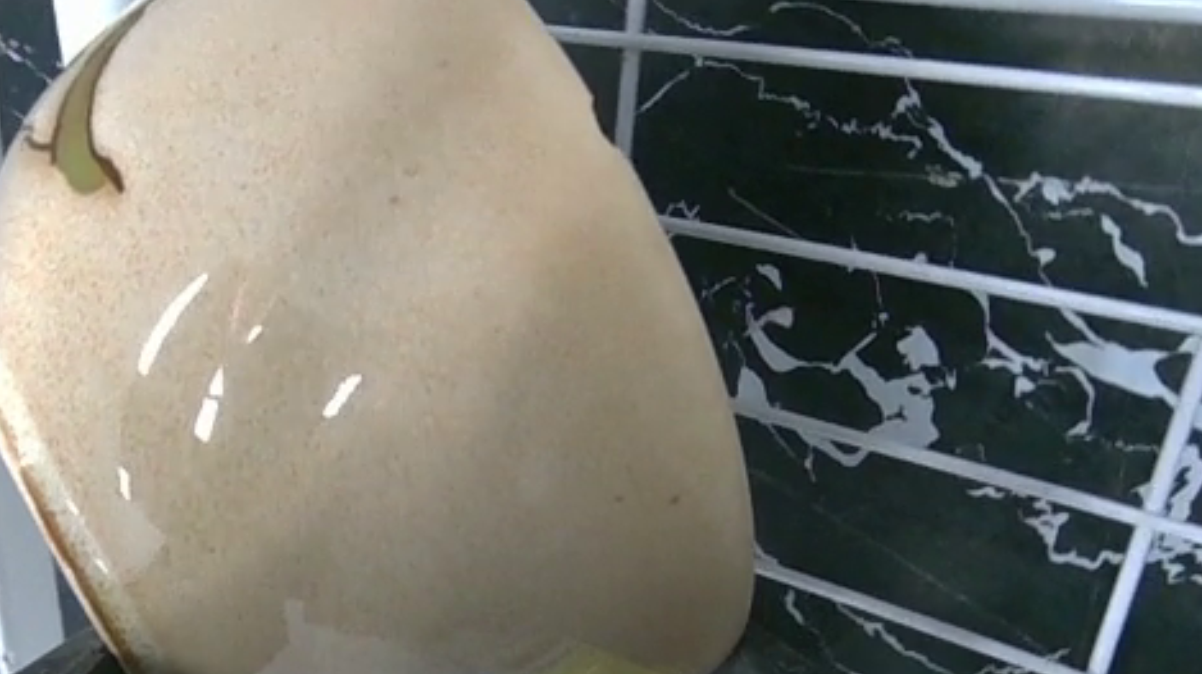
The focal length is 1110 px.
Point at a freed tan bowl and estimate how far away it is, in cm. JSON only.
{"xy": [334, 339], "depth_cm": 10.5}
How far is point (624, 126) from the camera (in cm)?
21.7
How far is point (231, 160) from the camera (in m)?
0.105
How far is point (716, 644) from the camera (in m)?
0.124
